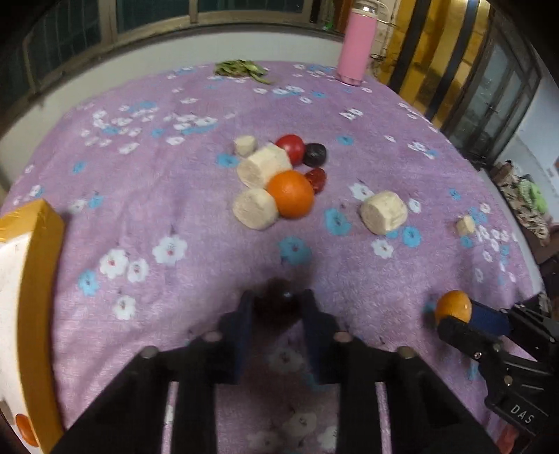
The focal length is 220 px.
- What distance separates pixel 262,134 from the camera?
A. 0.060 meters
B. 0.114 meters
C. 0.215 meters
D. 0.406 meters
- C.
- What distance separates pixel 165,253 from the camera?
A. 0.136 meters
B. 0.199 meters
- A.
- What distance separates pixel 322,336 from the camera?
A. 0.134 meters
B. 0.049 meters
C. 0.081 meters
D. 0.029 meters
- C.
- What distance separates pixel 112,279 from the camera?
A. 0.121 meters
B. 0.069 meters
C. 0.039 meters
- A.
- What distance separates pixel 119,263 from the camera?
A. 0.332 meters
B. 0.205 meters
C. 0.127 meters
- C.
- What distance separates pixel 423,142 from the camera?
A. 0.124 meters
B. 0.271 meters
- B.
